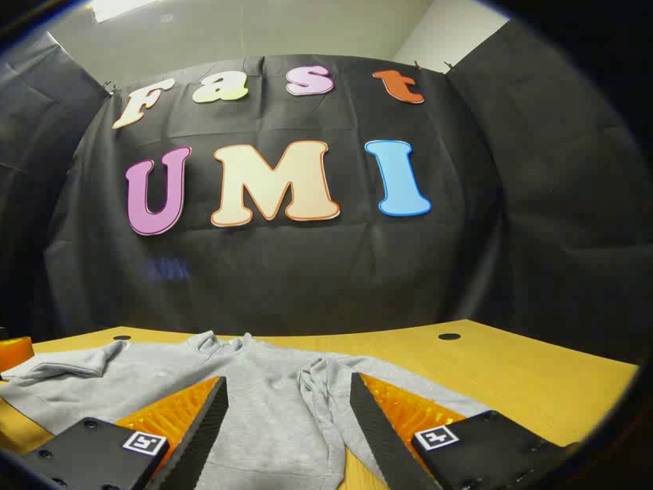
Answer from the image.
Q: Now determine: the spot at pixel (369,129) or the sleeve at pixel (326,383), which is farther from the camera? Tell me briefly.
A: The spot at pixel (369,129) is the more distant one.
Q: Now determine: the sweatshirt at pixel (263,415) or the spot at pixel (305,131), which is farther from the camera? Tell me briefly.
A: The spot at pixel (305,131) is the more distant one.
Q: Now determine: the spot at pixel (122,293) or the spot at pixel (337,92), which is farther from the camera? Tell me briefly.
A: The spot at pixel (337,92) is the more distant one.
